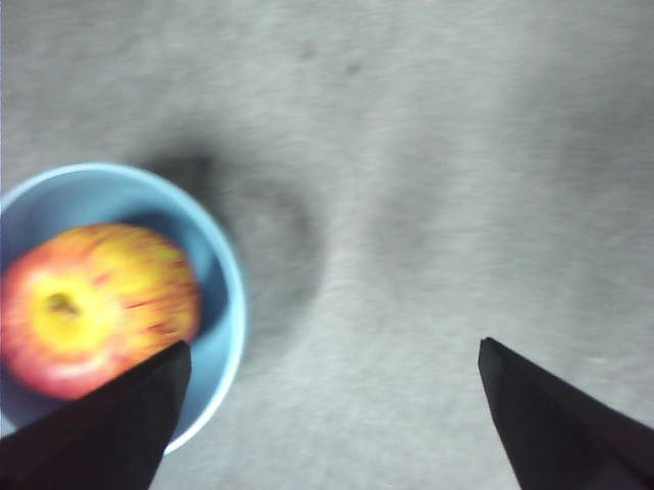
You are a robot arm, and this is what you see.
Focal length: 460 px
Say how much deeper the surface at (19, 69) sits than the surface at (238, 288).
7.2 cm.
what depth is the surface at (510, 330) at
21.6 cm.
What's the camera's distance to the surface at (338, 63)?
22.8 cm.
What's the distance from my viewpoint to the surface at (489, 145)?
21.9 cm.
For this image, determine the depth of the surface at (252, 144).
23.2 cm.
